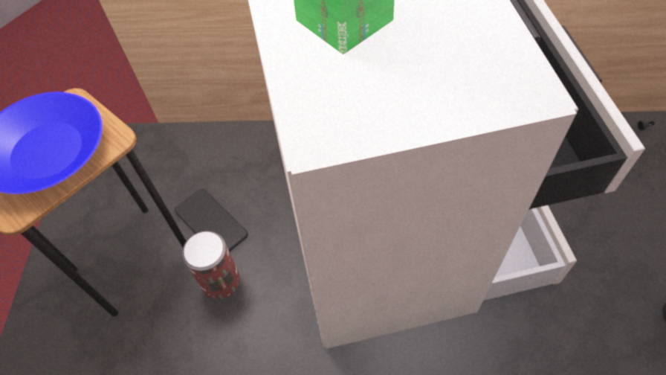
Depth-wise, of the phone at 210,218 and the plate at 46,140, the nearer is the plate.
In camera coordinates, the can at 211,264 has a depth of 80.8 cm.
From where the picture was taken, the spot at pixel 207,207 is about 99.6 cm away.
